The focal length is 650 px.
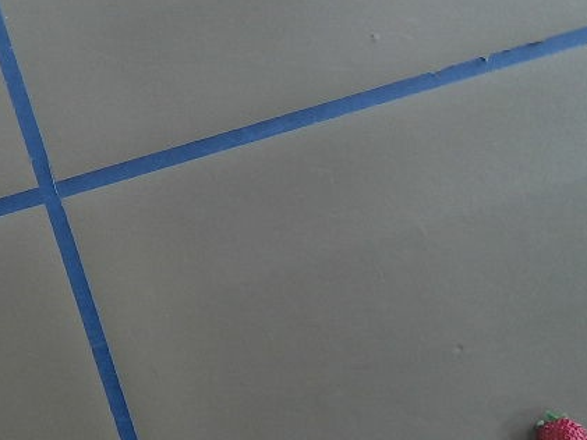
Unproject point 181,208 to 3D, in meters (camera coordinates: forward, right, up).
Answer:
(0.375, -0.065, 0.007)

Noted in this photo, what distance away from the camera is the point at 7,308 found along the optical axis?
36.1 cm

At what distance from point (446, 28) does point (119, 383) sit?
28.3cm

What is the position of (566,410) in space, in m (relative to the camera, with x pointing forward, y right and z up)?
(0.404, 0.167, -0.117)

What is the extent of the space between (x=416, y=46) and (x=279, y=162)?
0.342ft

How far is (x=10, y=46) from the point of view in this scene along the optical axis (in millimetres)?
363

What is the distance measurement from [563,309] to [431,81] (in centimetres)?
15.9

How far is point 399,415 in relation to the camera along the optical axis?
0.39m

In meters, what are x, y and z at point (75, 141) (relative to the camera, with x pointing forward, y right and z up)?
(0.367, -0.125, 0.045)

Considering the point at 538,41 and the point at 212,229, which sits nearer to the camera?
the point at 212,229

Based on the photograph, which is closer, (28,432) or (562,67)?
(28,432)

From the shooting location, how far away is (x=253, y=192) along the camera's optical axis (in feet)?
1.25

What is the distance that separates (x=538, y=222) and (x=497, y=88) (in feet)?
0.27

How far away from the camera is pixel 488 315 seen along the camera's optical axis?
398 millimetres

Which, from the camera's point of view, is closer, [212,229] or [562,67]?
[212,229]

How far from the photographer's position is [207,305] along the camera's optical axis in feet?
1.23

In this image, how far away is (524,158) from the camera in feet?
1.32

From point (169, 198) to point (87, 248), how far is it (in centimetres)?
5.6

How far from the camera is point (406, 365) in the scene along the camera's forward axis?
1.284ft

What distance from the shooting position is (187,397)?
1.228 feet

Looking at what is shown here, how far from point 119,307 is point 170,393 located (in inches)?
2.35
